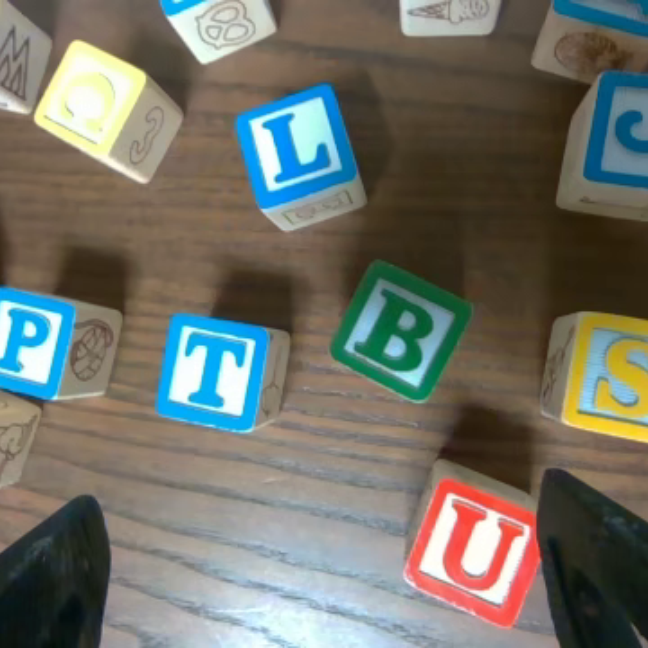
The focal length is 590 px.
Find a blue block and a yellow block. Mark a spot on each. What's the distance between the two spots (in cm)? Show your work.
Blue block: pixel (215, 348), depth ≈ 16.7 cm
Yellow block: pixel (636, 362), depth ≈ 14.6 cm
Offset in the image plane ≈ 10.9 cm
Depth offset = 16.7 − 14.6 = 2.1 cm
Total distance = √(offset in the image plane² + depth offset²) = √(10.9² + 2.1²) = 11.1 cm
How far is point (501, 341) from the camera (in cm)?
18.1
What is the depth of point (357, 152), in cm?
19.4
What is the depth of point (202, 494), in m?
0.196
